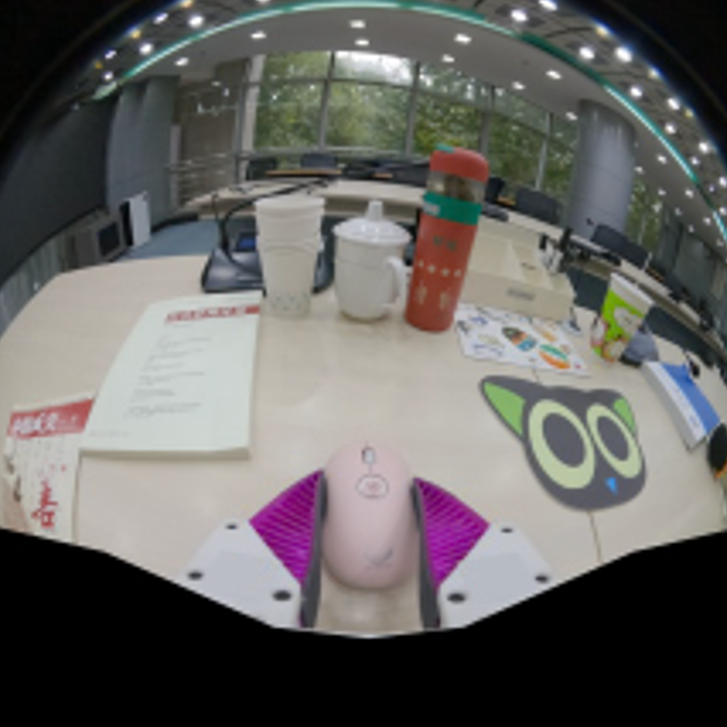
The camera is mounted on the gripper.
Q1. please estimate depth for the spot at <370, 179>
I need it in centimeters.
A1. 227.6

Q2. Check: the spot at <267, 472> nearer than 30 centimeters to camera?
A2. Yes

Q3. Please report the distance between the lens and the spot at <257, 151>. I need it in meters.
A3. 3.763

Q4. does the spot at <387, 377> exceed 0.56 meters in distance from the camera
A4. No

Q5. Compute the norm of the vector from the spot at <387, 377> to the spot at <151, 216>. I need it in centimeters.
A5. 501.4

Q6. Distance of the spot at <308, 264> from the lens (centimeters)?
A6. 32.3

